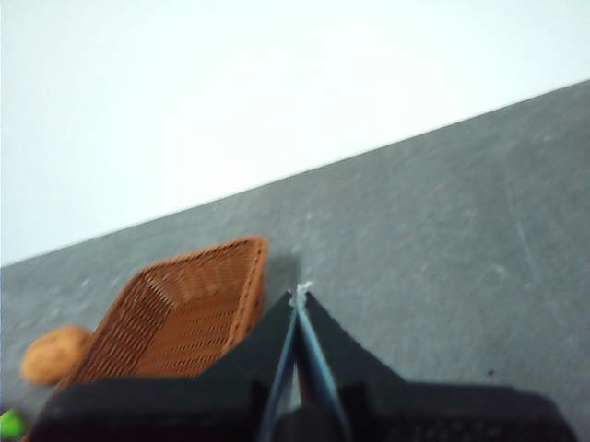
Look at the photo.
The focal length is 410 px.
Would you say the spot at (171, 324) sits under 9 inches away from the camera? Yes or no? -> no
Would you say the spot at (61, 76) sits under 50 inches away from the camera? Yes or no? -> yes
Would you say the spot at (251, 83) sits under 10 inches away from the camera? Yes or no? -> no
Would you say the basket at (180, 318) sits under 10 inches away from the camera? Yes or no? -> no
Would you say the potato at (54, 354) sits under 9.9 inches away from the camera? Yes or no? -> no
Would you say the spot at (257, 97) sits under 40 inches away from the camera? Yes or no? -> yes
